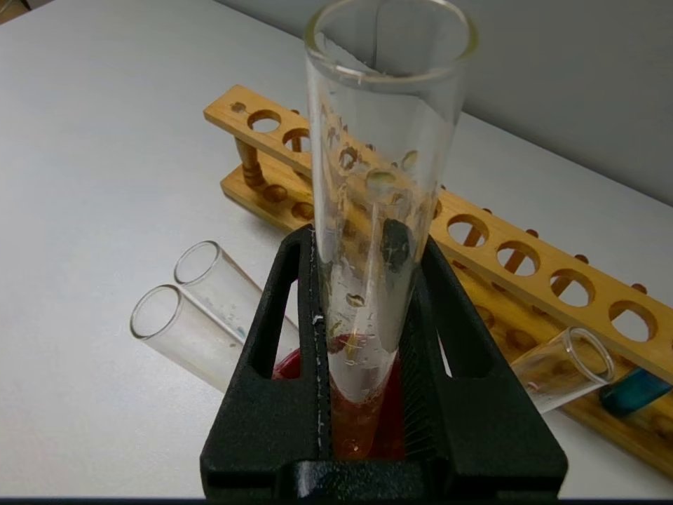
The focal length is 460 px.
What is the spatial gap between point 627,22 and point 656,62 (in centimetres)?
3.5

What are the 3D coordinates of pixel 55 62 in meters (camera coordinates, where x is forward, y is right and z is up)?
(0.472, -0.299, 0.202)

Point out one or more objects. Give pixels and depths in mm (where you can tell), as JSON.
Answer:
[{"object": "wooden rack", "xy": [497, 238], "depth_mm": 248}, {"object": "clear test tube", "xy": [381, 210]}]

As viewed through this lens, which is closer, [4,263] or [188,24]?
[4,263]

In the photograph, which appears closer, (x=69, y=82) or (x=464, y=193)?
(x=464, y=193)

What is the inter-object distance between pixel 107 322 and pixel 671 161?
1.444ft

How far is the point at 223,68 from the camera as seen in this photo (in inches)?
18.81

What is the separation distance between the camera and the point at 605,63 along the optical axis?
35.0 centimetres

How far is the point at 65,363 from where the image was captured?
28.5cm

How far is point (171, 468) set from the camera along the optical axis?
25.5cm

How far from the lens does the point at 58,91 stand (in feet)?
1.46

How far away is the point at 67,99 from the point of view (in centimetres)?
43.8

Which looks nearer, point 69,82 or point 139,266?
point 139,266

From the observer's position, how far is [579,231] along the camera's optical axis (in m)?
0.37

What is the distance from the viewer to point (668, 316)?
226mm

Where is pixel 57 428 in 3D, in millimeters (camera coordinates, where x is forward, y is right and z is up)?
(262, -166, -105)

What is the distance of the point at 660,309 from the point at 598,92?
21.3 cm

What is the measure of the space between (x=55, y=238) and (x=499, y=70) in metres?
0.39
